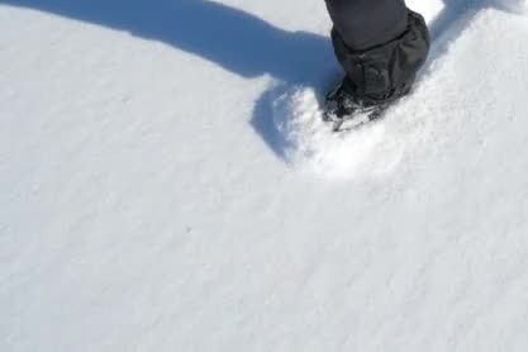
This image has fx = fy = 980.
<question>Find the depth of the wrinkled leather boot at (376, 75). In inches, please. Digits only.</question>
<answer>52.7</answer>
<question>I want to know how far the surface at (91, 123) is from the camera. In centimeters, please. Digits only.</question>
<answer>146.1</answer>
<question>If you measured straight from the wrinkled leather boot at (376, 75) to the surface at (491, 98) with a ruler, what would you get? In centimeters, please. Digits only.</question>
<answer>21.8</answer>
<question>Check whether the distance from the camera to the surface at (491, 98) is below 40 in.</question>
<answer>Nope</answer>
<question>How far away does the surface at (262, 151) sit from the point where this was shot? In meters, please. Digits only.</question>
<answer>1.431</answer>
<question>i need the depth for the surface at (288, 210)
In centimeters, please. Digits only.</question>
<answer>138.3</answer>
